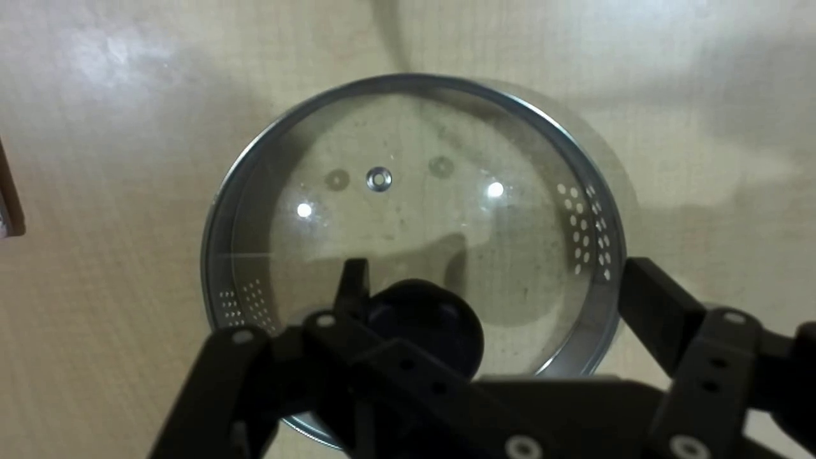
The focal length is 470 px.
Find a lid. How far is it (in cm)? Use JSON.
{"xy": [408, 217], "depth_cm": 24.9}
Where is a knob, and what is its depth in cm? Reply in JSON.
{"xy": [434, 319], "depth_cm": 18.0}
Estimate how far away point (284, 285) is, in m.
0.260
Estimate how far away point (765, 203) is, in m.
0.249
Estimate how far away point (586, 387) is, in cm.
9.5
